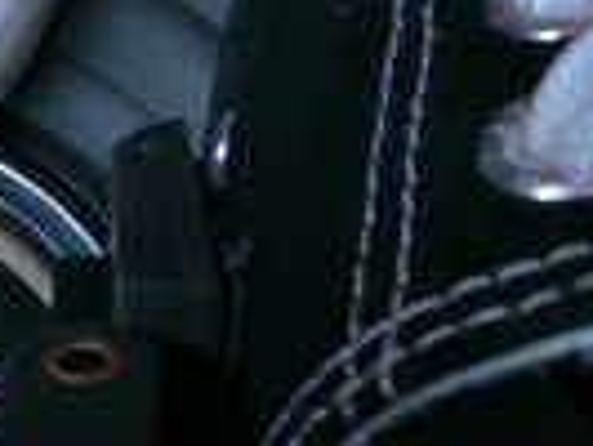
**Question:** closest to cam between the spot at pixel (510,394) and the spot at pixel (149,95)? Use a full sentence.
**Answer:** Comparing the spot at pixel (510,394) with the spot at pixel (149,95), the nearer to the camera is the spot at pixel (510,394).

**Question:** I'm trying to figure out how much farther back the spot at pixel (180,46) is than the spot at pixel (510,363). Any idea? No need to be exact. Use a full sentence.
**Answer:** Taking the spot at pixel (510,363) as the reference, the spot at pixel (180,46) is farther away by 0.10 metres.

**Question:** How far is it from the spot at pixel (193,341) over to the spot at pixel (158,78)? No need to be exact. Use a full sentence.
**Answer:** The vector from the spot at pixel (193,341) to the spot at pixel (158,78) has a length of 0.10 metres.

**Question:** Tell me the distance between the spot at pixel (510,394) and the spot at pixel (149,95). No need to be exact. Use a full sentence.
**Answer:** The vector from the spot at pixel (510,394) to the spot at pixel (149,95) has a length of 0.12 metres.

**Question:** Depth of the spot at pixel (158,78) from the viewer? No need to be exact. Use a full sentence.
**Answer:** From where the picture was taken, the spot at pixel (158,78) is about 0.17 metres away.

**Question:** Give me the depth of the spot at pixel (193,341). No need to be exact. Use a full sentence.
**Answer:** The image puts the spot at pixel (193,341) at a depth of 0.08 metres.

